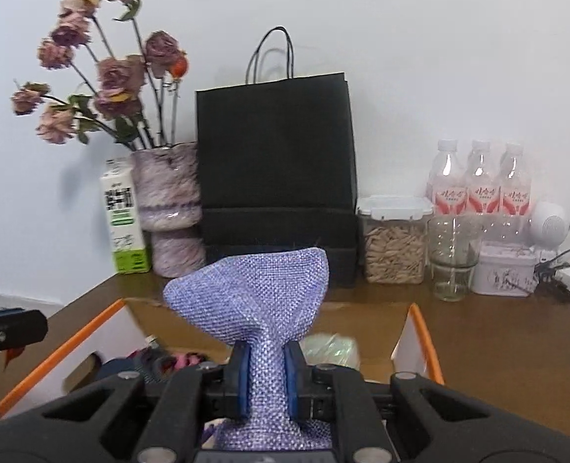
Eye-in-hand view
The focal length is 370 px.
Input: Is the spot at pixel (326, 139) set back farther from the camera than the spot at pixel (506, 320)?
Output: yes
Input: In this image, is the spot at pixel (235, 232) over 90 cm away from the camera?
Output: no
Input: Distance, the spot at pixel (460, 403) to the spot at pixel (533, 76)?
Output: 68 cm
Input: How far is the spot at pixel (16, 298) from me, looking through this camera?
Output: 100 cm
